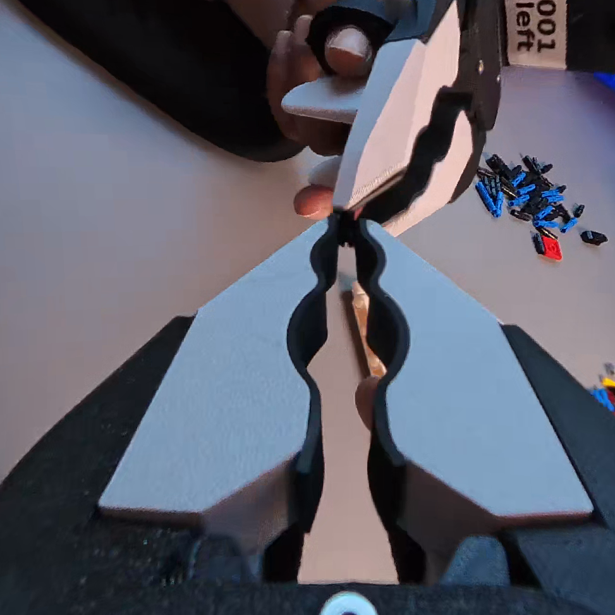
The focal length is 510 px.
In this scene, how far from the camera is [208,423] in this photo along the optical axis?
7.8 centimetres

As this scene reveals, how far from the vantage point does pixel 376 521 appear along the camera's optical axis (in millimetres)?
232

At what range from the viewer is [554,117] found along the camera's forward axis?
1.526 ft

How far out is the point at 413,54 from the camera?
6.15 inches

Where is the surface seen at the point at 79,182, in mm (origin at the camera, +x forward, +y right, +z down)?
(235, -101, -57)

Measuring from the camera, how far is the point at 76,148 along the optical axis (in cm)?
24.1

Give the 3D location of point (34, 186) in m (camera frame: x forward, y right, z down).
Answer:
(0.226, -0.115, -0.053)

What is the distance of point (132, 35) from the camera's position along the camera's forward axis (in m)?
0.256

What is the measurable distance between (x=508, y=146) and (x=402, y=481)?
0.404 metres

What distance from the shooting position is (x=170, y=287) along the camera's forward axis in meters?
0.235

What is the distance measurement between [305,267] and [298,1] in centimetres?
19.5

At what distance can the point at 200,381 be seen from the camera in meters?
0.085

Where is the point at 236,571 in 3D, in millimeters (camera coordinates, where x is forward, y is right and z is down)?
(60, -8, 29)

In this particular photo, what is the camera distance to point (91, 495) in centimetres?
7.0
